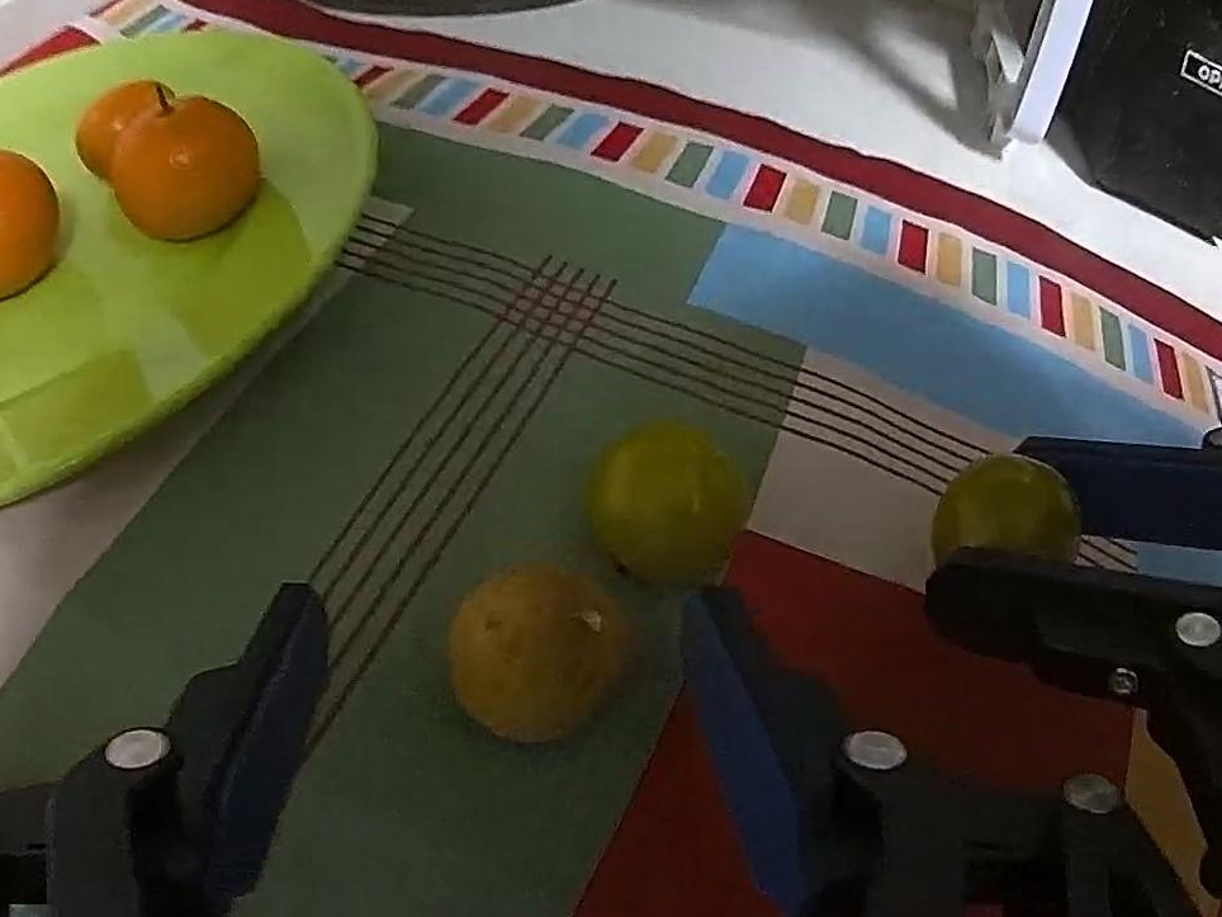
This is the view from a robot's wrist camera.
Prompt: Right or left: which direction should I push the small green fruit at (x=1003, y=509) to widen its gap from the photo's centre line?
(a) right
(b) left
Response: a

Prompt: Which side of the small green fruit at (x=1003, y=509), left or right in the camera view, faces away from the yellow-green fruit at (x=668, y=500)?
(a) right
(b) left
Response: a

